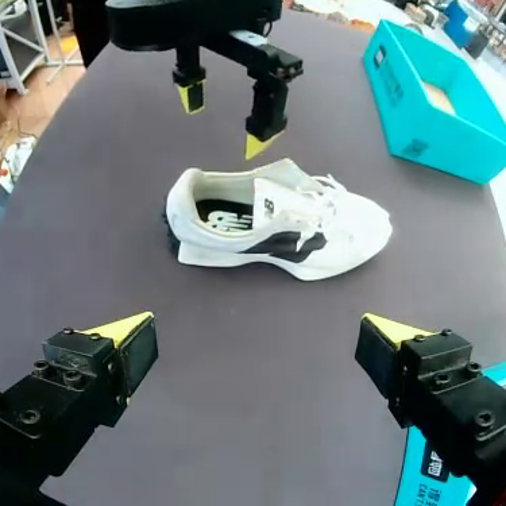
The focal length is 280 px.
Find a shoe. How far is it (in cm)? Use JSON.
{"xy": [273, 223], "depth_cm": 27.6}
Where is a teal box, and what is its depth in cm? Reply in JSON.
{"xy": [435, 107], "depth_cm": 37.3}
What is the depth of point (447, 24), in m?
3.05
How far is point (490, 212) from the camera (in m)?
0.49
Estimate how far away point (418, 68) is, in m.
0.64
